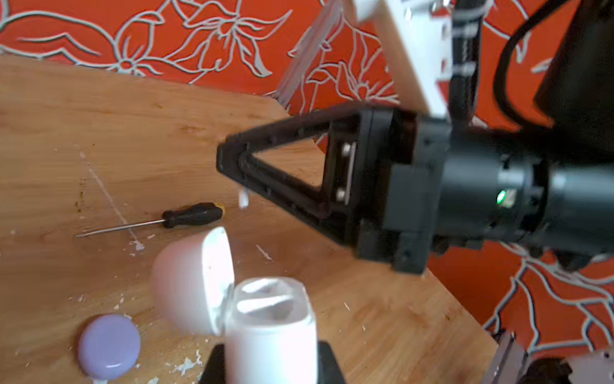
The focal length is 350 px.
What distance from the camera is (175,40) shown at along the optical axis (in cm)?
68.5

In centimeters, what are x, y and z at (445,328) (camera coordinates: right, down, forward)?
(22.6, 20.9, 64.2)

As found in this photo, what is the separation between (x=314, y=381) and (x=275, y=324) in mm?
15

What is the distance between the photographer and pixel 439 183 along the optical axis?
15.2 cm

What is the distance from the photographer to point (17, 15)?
47.4 centimetres

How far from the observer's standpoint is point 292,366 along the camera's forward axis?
2.92 inches

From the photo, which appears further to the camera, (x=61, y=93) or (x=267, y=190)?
(x=61, y=93)

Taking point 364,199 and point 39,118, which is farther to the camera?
point 39,118

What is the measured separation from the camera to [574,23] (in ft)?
0.53

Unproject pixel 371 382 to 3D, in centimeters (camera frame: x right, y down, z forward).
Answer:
(7.5, 21.3, 46.2)

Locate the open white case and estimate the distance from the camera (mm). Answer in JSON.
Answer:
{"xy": [271, 326], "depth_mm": 74}

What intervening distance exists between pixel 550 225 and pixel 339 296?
386mm

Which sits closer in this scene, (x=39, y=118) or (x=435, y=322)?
(x=39, y=118)

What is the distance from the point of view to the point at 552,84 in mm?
170

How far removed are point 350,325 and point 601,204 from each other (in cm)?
37.8

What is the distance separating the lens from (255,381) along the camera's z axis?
73 millimetres

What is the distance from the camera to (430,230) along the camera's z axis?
0.16 meters

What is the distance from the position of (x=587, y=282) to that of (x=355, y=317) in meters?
0.45
